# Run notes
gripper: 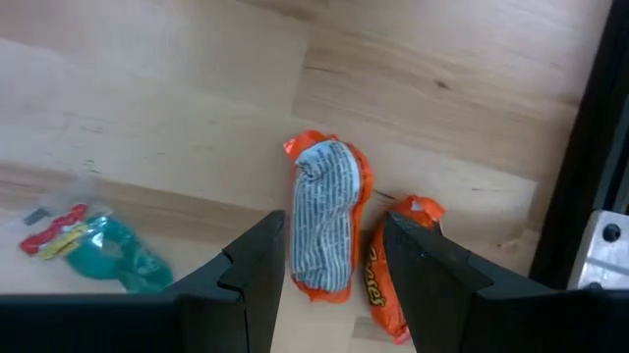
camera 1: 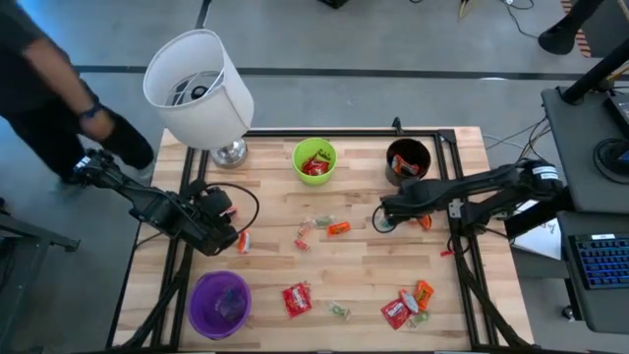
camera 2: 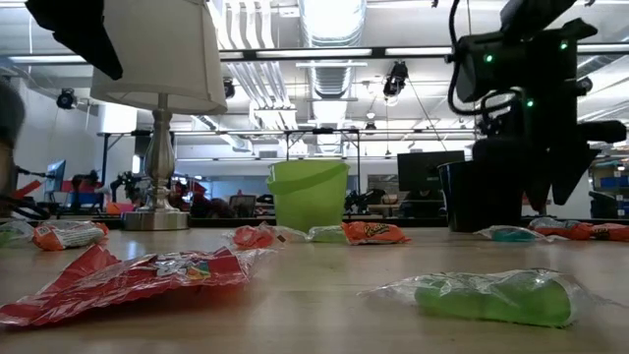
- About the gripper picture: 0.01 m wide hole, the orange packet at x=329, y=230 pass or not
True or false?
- false
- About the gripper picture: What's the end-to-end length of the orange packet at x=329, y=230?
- approximately 0.071 m
